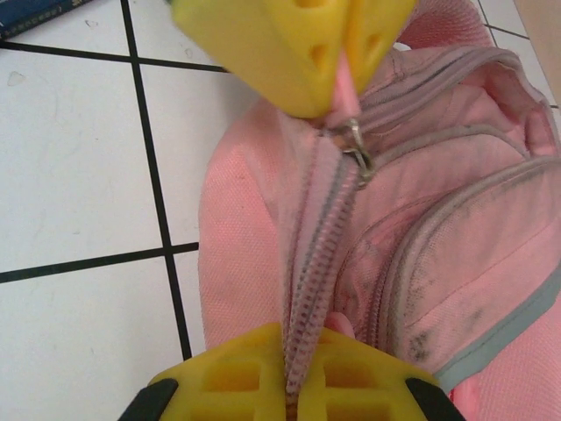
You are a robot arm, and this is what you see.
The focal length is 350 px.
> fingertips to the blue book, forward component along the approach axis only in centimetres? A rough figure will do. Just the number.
10
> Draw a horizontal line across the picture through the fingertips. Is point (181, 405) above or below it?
below
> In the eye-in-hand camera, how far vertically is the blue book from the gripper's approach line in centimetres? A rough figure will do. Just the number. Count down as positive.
-8
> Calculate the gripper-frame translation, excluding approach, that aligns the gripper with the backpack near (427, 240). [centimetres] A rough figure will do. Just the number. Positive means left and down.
-5, -1
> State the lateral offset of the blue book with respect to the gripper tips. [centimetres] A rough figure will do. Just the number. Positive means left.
11
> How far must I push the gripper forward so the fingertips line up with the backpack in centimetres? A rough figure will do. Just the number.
3
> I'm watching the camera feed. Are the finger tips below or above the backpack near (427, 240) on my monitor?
below
